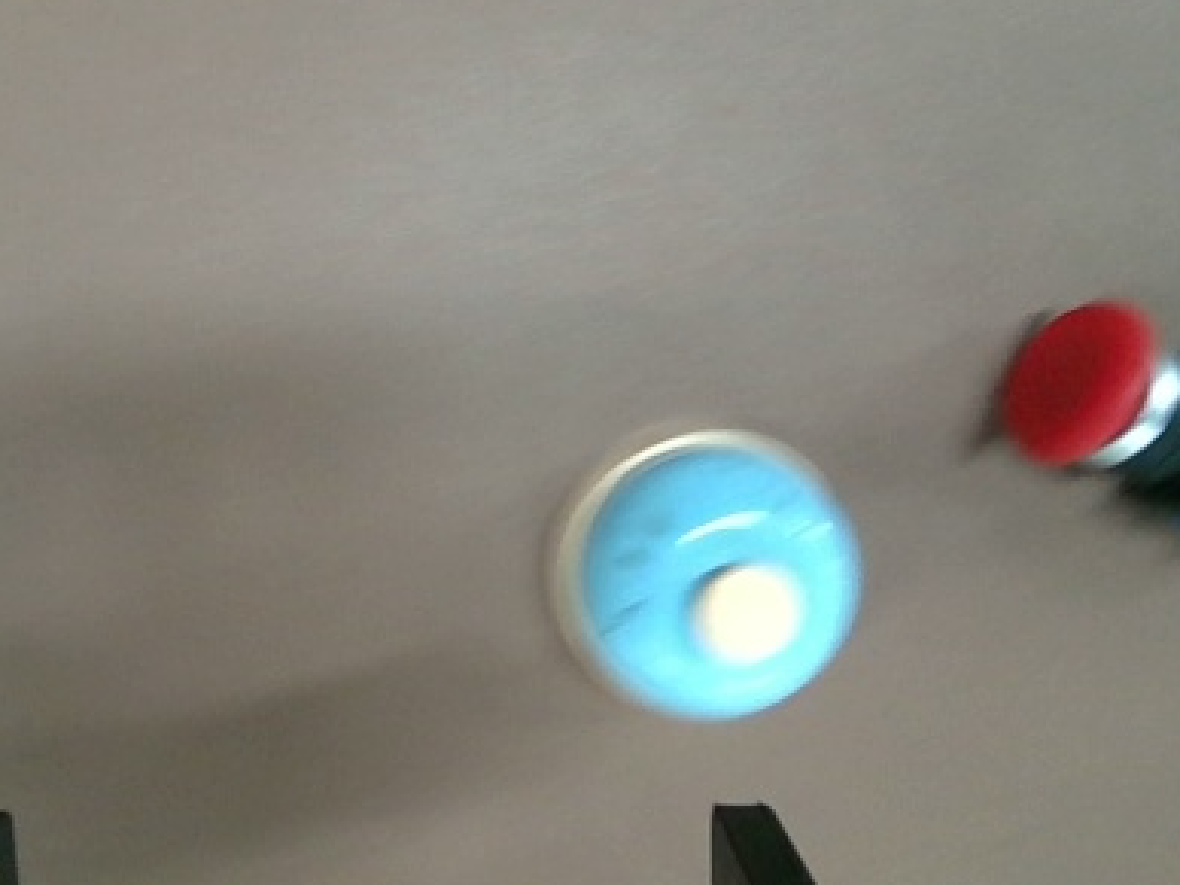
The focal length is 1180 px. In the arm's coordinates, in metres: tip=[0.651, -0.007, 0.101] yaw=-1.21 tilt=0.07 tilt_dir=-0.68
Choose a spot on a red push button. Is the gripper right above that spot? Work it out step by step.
Red push button: at (1178, 421)
Going straight down, the gripper lands at: (363, 622)
Gap right in the picture ≈ 0.175 m
Gap up in the picture ≈ 0.047 m
Picture right, in the arm's axes = (cos(yaw), sin(yaw)) = (cos(-1.21), sin(-1.21)) = (0.353, -0.936)
Picture up, in the arm's axes = (-sin(yaw), cos(yaw)) = (0.936, 0.353)
Move = gap right × picture right + gap up × picture up = 0.175 × (0.353, -0.936) + 0.047 × (0.936, 0.353) = (0.106, -0.147) m
Target = tip + move = (0.651, -0.007) + (0.106, -0.147) = (0.757, -0.154) m
Length of the move = √(0.106² + (-0.147)²) = 0.181 m
Lined up (within 0.02 m)? 0.181 ≥ 0.02, so no
